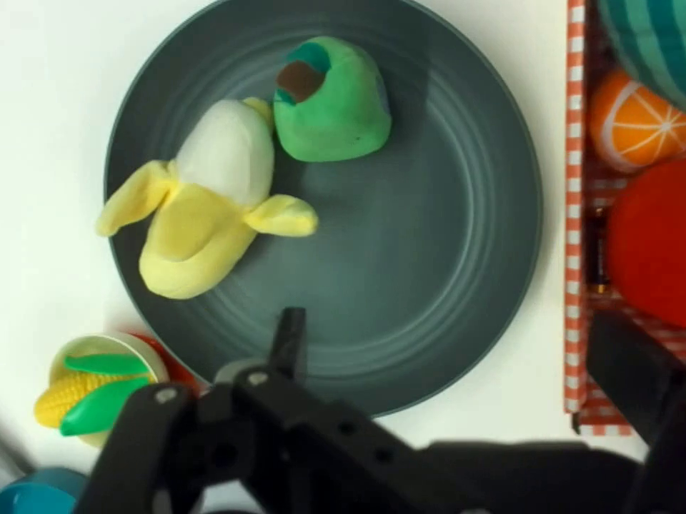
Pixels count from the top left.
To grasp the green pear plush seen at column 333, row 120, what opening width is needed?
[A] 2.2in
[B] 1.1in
A
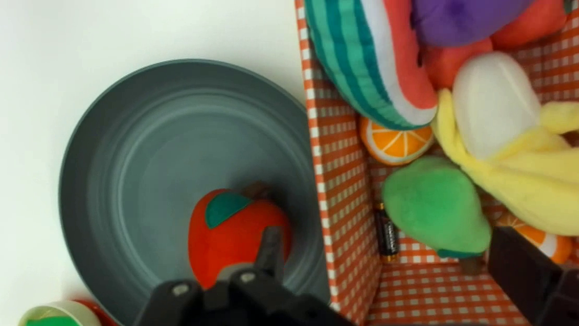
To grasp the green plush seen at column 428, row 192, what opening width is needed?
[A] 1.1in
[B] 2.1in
B
